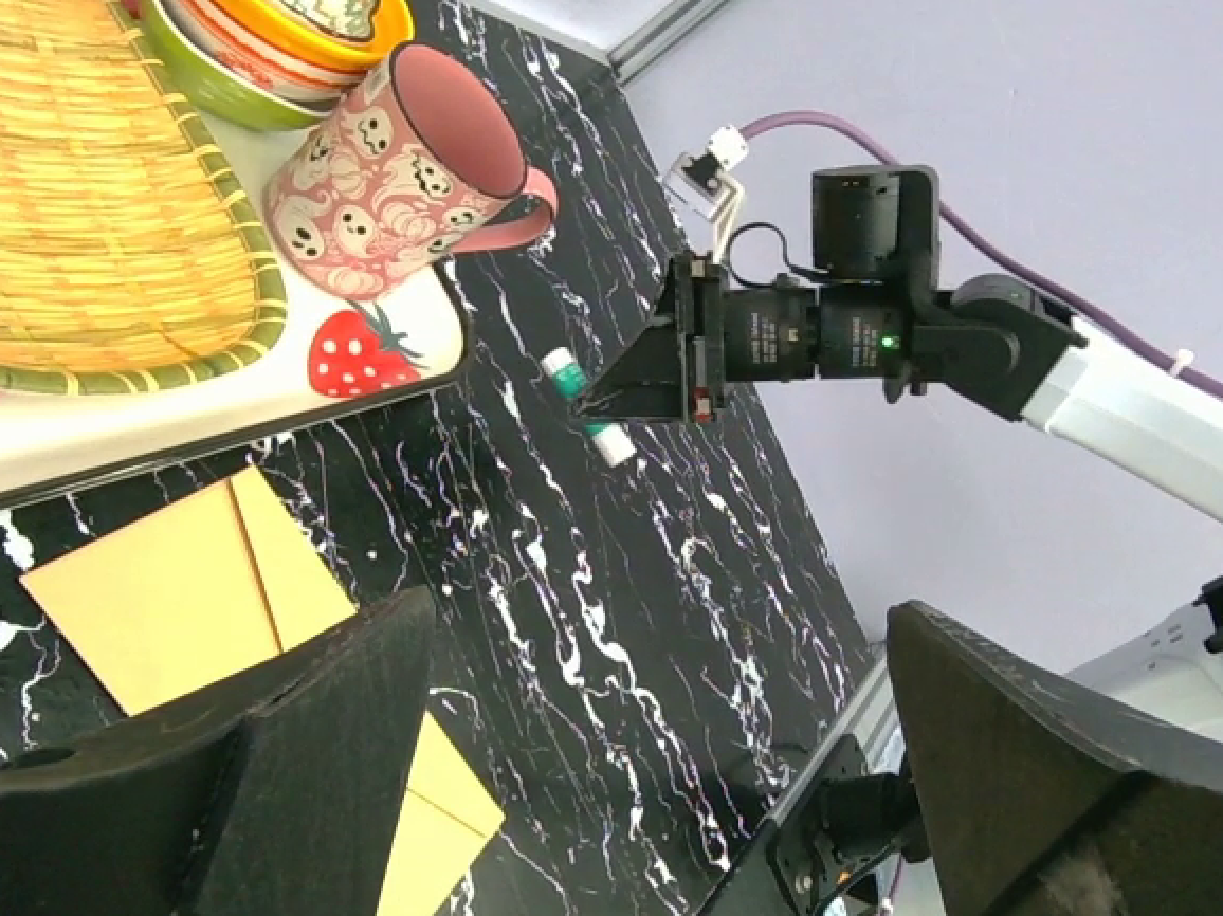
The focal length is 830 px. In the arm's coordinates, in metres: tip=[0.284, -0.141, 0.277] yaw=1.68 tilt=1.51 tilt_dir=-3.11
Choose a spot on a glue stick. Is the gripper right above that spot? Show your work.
Glue stick: at (612, 441)
Where the gripper would land: (83, 833)
Gap right in the picture ≈ 0.203 m
Gap up in the picture ≈ 0.285 m
Picture right, in the arm's axes = (cos(yaw), sin(yaw)) = (cos(1.68), sin(1.68)) = (-0.109, 0.994)
Picture up, in the arm's axes = (-sin(yaw), cos(yaw)) = (-0.994, -0.109)
Move = gap right × picture right + gap up × picture up = 0.203 × (-0.109, 0.994) + 0.285 × (-0.994, -0.109) = (-0.305, 0.171) m
New position = tip + move = (0.284, -0.141) + (-0.305, 0.171) = (-0.021, 0.030) m
Distance to move = √((-0.305)² + 0.171²) = 0.350 m
Lined up (within 0.02 m)? 0.350 ≥ 0.02, so no
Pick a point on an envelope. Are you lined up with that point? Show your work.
Envelope: at (221, 572)
Where the gripper would land: (83, 833)
Gap right in the picture ≈ 0.012 m
Gap up in the picture ≈ 0.111 m
Picture right, in the arm's axes = (cos(yaw), sin(yaw)) = (cos(1.68), sin(1.68)) = (-0.109, 0.994)
Picture up, in the arm's axes = (-sin(yaw), cos(yaw)) = (-0.994, -0.109)
Move = gap right × picture right + gap up × picture up = 0.012 × (-0.109, 0.994) + 0.111 × (-0.994, -0.109) = (-0.112, 0.000) m
New position = tip + move = (0.284, -0.141) + (-0.112, 0.000) = (0.172, -0.141) m
Distance to move = √((-0.112)² + 0.000²) = 0.112 m
Lined up (within 0.02 m)? 0.112 ≥ 0.02, so no
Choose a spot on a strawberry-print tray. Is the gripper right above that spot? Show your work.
Strawberry-print tray: at (343, 356)
Where the gripper would land: (83, 833)
Gap right in the picture ≈ 0.032 m
Gap up in the picture ≈ 0.256 m
Picture right, in the arm's axes = (cos(yaw), sin(yaw)) = (cos(1.68), sin(1.68)) = (-0.109, 0.994)
Picture up, in the arm's axes = (-sin(yaw), cos(yaw)) = (-0.994, -0.109)
Move = gap right × picture right + gap up × picture up = 0.032 × (-0.109, 0.994) + 0.256 × (-0.994, -0.109) = (-0.258, 0.004) m
New position = tip + move = (0.284, -0.141) + (-0.258, 0.004) = (0.026, -0.137) m
Distance to move = √((-0.258)² + 0.004²) = 0.258 m
Lined up (within 0.02 m)? 0.258 ≥ 0.02, so no
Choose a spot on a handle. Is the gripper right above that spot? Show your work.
Handle: at (517, 233)
Where the gripper would land: (83, 833)
Gap right in the picture ≈ 0.077 m
Gap up in the picture ≈ 0.347 m
Picture right, in the arm's axes = (cos(yaw), sin(yaw)) = (cos(1.68), sin(1.68)) = (-0.109, 0.994)
Picture up, in the arm's axes = (-sin(yaw), cos(yaw)) = (-0.994, -0.109)
Move = gap right × picture right + gap up × picture up = 0.077 × (-0.109, 0.994) + 0.347 × (-0.994, -0.109) = (-0.353, 0.039) m
New position = tip + move = (0.284, -0.141) + (-0.353, 0.039) = (-0.069, -0.102) m
Distance to move = √((-0.353)² + 0.039²) = 0.355 m
Lined up (within 0.02 m)? 0.355 ≥ 0.02, so no
